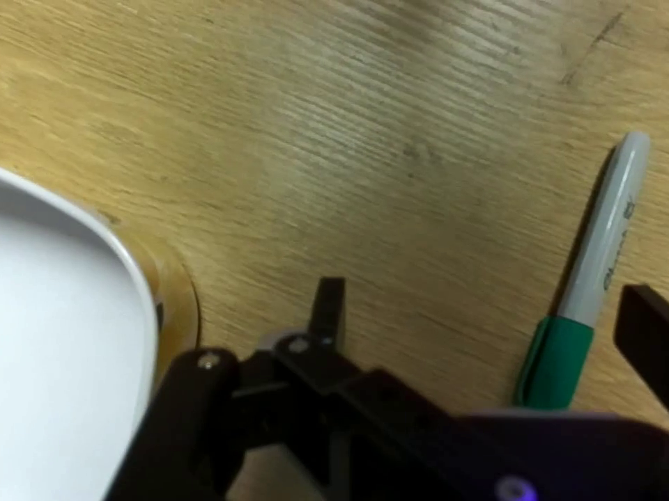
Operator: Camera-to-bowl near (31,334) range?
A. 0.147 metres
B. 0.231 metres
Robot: B
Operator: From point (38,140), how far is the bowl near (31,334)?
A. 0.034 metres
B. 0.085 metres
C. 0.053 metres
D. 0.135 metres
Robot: B
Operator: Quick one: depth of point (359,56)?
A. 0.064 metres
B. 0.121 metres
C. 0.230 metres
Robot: C
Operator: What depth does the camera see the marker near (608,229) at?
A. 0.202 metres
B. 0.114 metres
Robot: A
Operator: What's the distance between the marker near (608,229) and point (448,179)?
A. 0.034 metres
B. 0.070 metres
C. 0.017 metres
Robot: B
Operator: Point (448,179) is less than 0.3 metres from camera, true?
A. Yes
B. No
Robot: A
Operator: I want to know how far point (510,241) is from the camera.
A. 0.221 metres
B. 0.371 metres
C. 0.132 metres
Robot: A
